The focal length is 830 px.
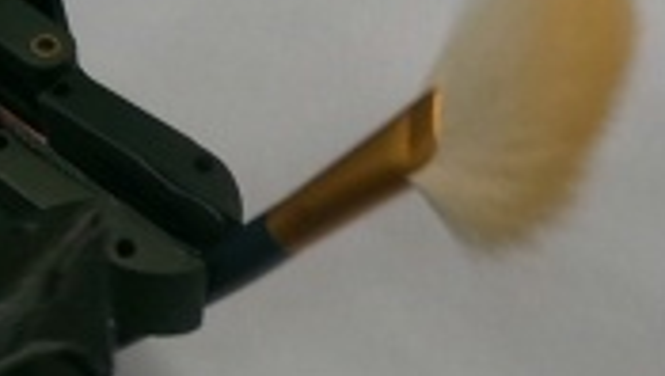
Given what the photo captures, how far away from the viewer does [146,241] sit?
0.12 metres

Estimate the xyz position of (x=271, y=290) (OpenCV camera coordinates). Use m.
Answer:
(-0.021, 0.035, 0.281)

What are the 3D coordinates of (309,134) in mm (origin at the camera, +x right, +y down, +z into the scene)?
(-9, -21, 324)

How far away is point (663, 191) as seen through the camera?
0.25m

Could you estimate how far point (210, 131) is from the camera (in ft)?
1.13

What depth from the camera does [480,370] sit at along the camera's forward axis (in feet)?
0.77

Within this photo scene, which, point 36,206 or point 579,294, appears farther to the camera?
point 579,294

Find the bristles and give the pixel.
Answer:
(526, 89)

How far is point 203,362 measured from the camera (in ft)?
0.90

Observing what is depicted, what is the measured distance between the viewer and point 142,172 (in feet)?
0.44

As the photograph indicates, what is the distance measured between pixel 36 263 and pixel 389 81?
10.04 inches

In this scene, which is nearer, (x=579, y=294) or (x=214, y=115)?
(x=579, y=294)

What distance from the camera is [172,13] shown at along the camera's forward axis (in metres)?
0.41

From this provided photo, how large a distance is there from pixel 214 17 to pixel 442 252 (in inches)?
7.54

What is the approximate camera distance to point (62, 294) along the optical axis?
8.2 centimetres

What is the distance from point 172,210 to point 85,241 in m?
0.05

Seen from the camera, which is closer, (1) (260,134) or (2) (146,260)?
(2) (146,260)
